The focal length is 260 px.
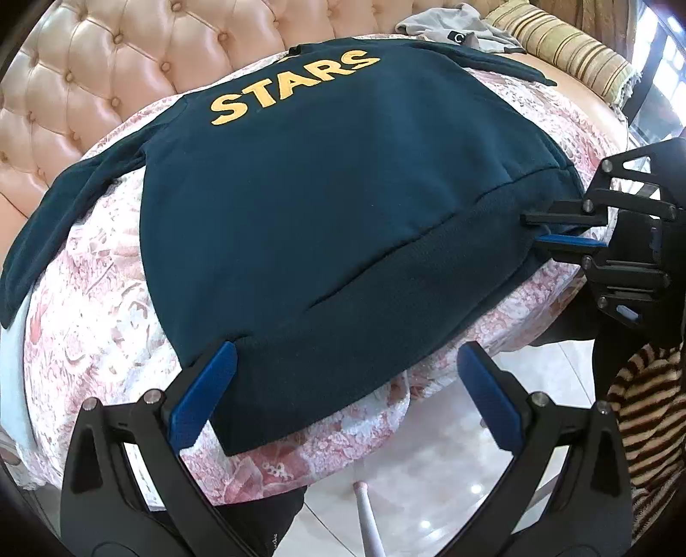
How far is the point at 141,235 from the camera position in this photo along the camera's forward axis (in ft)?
0.52

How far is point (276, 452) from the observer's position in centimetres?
12.3

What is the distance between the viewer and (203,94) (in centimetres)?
26.6

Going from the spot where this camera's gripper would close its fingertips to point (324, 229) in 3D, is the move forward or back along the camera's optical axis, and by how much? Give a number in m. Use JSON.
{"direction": "forward", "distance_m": 0.027}

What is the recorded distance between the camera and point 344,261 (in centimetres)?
14.9

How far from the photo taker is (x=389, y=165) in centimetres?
17.6

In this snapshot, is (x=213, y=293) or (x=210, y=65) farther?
(x=210, y=65)

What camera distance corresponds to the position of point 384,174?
0.569ft

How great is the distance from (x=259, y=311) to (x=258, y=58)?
592mm

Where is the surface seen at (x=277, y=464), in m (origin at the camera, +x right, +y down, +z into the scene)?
(-0.042, 0.116, 0.122)

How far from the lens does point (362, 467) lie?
1.513ft

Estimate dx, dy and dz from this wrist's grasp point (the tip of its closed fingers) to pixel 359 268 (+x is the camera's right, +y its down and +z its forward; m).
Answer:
(0.007, -0.036, 0.017)

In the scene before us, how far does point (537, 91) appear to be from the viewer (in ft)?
0.88

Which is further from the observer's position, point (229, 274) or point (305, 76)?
point (305, 76)

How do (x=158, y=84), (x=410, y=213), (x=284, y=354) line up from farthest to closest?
(x=158, y=84)
(x=410, y=213)
(x=284, y=354)

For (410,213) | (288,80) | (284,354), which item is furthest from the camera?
(288,80)

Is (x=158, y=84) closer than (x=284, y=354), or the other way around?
(x=284, y=354)

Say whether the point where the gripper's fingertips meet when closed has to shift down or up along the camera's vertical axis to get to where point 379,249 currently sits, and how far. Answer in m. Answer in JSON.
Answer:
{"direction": "up", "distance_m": 0.047}

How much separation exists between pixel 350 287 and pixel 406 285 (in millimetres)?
31

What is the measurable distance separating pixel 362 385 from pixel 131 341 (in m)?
0.15

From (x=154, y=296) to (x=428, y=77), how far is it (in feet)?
1.07

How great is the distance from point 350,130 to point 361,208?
81 millimetres

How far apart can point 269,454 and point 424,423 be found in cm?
48.8

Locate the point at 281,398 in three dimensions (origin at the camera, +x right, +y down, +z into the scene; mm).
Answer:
(-33, 64, 117)

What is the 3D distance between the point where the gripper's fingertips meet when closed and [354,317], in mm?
12

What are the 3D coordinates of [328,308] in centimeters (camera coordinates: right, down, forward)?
(-1.0, 2.0, 13.7)

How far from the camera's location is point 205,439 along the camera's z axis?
0.12 metres
